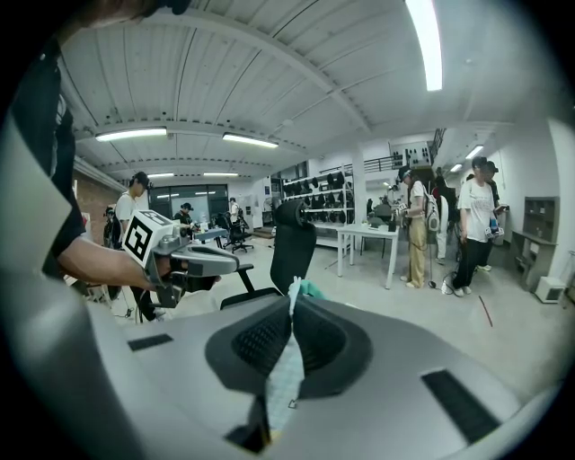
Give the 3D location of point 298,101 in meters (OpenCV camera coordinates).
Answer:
(0.097, -2.157, 1.815)

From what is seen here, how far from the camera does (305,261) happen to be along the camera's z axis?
712 millimetres

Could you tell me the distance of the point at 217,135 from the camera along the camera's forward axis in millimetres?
2190

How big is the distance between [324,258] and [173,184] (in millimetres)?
5792

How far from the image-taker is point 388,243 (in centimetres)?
323.4

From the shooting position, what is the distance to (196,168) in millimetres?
3922

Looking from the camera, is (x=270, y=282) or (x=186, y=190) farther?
(x=186, y=190)

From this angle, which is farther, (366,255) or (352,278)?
(366,255)

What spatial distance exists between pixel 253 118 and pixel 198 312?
3292 mm

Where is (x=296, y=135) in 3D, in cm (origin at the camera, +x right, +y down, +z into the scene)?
(7.5, -231.4, 298.5)

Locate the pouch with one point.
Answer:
(286, 378)

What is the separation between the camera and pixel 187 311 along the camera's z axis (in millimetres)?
1250

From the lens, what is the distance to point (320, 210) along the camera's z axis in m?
3.33

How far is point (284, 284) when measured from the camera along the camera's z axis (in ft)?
2.92

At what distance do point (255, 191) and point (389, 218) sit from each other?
4646mm

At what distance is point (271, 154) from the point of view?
13.151ft

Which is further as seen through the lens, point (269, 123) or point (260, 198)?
point (260, 198)

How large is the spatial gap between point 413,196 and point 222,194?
5.81 meters
